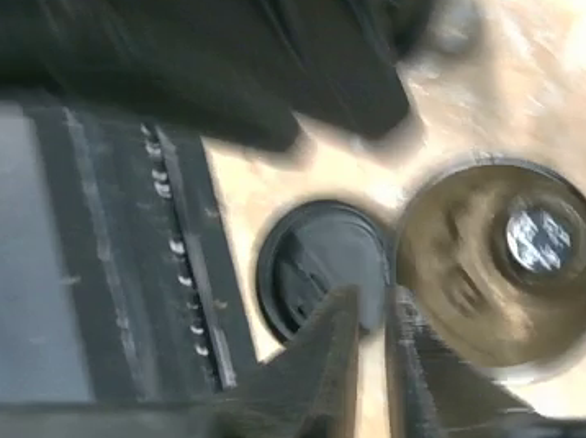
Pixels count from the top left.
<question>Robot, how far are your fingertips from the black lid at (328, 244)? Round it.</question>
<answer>23 centimetres</answer>
